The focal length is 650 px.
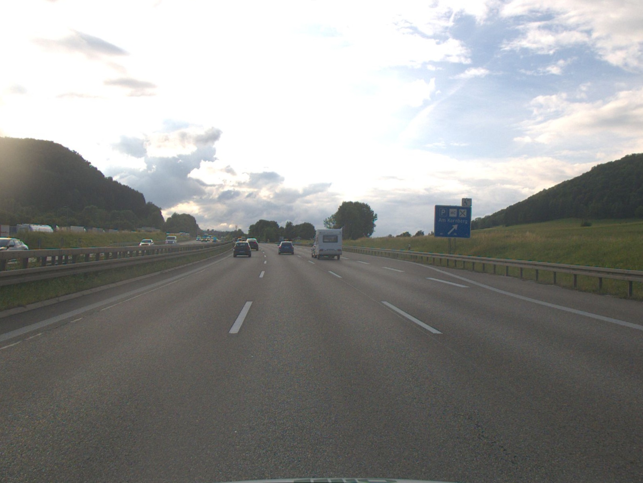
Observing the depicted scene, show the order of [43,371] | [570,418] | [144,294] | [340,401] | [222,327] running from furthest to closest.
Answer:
[144,294] > [222,327] > [43,371] > [340,401] > [570,418]

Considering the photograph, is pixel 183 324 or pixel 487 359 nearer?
pixel 487 359

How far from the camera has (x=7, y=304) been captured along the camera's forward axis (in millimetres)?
13596

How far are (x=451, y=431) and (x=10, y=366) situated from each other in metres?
5.58

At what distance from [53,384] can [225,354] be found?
248 centimetres

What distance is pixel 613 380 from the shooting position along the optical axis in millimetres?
7302

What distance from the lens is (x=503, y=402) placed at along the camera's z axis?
6439 millimetres

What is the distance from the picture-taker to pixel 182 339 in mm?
10278

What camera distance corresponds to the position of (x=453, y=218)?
175ft

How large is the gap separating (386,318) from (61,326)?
20.6ft

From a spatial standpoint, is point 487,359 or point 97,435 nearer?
point 97,435

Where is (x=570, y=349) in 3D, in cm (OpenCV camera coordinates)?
(358, 148, 941)

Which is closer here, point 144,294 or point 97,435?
point 97,435

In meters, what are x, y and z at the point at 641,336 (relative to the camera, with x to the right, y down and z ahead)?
(5.32, 1.51, 10.88)

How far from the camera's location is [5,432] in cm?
526

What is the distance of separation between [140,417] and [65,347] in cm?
444

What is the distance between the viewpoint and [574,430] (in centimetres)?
539

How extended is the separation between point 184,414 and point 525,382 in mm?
3758

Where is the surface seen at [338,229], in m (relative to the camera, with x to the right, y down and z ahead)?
(1.40, -0.96, 54.43)

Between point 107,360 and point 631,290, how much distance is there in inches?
634

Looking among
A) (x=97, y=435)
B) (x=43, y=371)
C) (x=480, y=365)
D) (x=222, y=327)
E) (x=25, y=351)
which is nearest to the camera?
(x=97, y=435)

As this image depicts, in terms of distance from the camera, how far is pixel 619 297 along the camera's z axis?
1823 cm

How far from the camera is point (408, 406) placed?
620 cm
